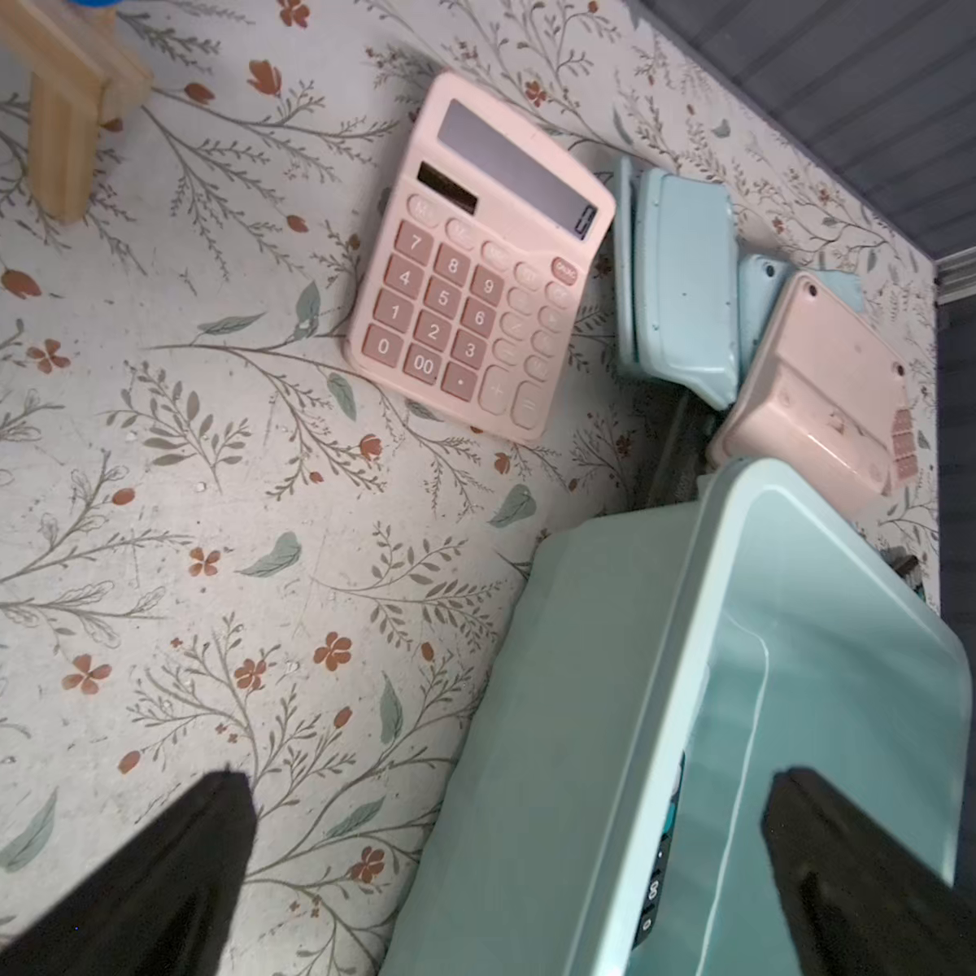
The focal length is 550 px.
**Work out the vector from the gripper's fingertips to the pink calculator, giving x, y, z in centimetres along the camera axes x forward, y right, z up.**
(19.2, -1.4, 16.1)

